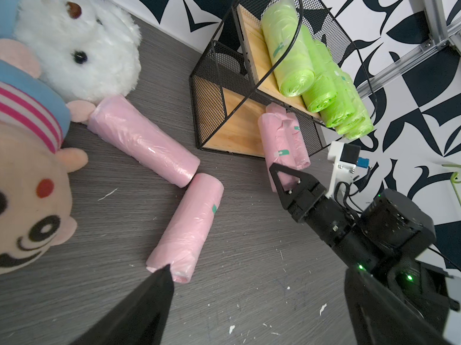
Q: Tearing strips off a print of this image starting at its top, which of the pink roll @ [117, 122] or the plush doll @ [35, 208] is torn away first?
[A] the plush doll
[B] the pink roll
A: [B] the pink roll
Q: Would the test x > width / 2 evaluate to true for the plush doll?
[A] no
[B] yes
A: [A] no
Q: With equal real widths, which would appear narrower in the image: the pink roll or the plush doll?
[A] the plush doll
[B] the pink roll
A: [B] the pink roll
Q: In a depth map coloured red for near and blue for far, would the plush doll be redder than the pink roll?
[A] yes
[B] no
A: [A] yes
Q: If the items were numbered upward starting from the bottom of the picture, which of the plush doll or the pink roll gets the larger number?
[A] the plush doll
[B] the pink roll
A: [B] the pink roll
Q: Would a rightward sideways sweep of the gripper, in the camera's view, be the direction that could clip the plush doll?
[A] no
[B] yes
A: [A] no
